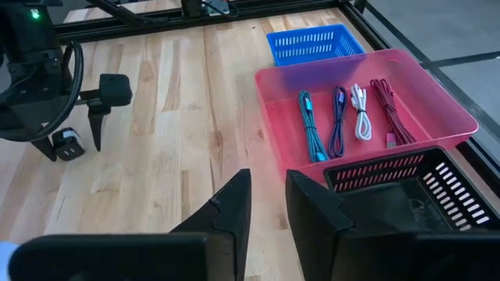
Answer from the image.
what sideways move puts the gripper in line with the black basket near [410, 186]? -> 203 millimeters right
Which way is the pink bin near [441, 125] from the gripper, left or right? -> right
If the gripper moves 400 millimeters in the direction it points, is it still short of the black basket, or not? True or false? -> false
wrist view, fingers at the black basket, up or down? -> down
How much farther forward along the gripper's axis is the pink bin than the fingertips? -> roughly 249 millimeters
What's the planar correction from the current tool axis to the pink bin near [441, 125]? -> 265 millimeters right, 51 millimeters down
